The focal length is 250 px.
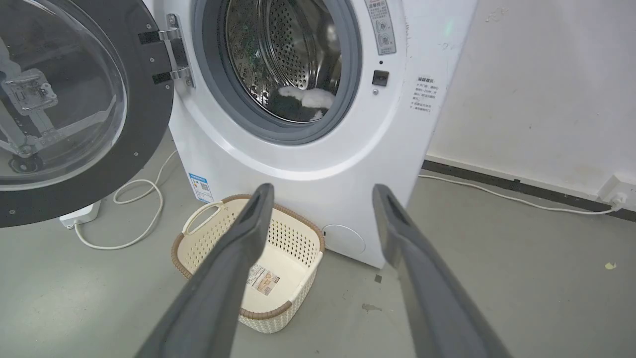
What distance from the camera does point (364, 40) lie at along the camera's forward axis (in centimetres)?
35.2

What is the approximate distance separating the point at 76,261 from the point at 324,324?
692 mm

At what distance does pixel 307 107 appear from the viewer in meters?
0.621

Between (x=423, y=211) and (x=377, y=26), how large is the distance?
64.1 centimetres

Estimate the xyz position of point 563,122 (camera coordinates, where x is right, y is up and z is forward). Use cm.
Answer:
(76.2, 17.3, 72.0)

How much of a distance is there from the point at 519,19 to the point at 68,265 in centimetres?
140.4

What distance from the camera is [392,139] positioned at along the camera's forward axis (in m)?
0.400

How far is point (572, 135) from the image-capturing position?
2.393 ft

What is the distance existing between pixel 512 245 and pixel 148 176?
1273 mm

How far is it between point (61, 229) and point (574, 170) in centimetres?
167.1

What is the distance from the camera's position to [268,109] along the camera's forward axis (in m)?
0.613

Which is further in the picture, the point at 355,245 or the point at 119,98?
the point at 355,245

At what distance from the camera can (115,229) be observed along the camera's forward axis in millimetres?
725

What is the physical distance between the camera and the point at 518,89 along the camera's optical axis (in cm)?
72.4

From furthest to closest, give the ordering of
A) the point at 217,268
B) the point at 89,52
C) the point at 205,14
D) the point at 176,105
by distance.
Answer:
1. the point at 176,105
2. the point at 205,14
3. the point at 89,52
4. the point at 217,268

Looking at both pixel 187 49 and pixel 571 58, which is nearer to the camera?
pixel 187 49

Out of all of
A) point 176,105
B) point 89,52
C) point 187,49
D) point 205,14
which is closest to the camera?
point 89,52

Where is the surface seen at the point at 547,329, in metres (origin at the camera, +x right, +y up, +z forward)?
(0.529, -0.349, 0.529)

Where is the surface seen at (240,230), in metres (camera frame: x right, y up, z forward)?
(-0.026, -0.018, 0.082)

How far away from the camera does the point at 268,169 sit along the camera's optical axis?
0.579m

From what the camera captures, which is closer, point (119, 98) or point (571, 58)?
point (119, 98)

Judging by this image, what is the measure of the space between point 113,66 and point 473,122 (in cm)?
96.9

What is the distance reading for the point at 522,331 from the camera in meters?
0.528
